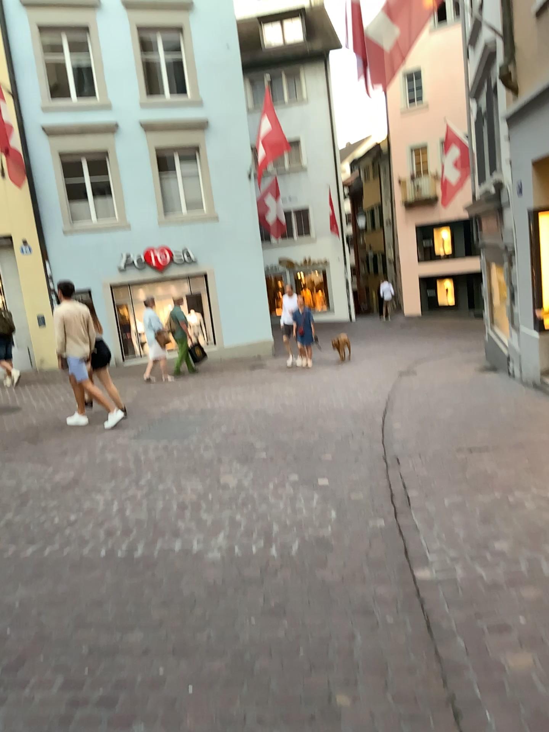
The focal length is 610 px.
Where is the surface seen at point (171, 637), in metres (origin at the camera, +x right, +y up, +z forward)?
(-0.43, -1.18, 2.57)

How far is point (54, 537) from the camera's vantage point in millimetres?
3725

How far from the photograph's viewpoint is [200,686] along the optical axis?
2229 mm

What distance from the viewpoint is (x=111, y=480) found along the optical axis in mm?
4836

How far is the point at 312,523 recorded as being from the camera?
378 centimetres

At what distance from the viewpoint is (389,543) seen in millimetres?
3422

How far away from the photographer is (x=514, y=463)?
15.1ft

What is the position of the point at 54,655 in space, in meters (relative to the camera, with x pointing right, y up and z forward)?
(-0.89, -1.21, 2.49)

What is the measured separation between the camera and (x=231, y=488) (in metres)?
4.53

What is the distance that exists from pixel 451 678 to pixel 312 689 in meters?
0.51

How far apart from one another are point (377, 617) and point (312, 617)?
0.94 ft

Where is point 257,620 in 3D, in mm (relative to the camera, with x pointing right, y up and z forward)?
(-69, -1152, 2670)

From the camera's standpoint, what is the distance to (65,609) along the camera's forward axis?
2.86 m

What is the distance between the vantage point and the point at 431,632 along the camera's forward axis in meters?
2.50

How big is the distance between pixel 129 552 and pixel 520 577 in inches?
81.7
